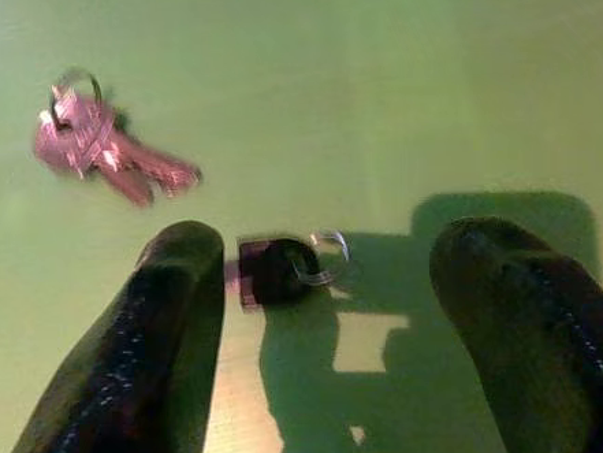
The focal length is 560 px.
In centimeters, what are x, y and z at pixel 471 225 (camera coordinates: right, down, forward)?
(2.9, 0.0, 9.6)

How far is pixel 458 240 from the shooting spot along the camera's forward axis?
95 mm

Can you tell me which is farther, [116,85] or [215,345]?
[116,85]

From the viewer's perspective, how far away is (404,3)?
0.17 meters

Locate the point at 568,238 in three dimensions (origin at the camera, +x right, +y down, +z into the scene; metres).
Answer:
(0.069, 0.003, 0.143)

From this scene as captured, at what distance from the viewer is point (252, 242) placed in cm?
14.6

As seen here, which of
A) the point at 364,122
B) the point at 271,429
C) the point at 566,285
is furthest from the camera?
the point at 364,122

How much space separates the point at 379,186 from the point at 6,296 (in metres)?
0.10

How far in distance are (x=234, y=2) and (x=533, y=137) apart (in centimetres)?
10.2

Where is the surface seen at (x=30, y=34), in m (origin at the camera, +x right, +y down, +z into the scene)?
(-0.088, -0.062, 0.177)

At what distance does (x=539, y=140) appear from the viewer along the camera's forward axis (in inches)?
6.01

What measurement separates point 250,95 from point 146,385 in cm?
11.6

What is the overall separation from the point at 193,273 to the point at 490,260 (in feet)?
0.14

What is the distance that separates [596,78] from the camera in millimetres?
158

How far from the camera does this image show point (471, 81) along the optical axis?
16.1 centimetres

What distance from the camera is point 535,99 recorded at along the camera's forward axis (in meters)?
0.16

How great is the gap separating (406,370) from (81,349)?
0.09m

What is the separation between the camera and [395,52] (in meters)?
0.17

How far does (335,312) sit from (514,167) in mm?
63

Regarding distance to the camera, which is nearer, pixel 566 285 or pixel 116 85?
pixel 566 285

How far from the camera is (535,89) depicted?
15.9cm

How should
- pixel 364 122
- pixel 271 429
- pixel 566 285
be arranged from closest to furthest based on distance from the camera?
pixel 566 285 < pixel 271 429 < pixel 364 122

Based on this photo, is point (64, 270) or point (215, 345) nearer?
point (215, 345)
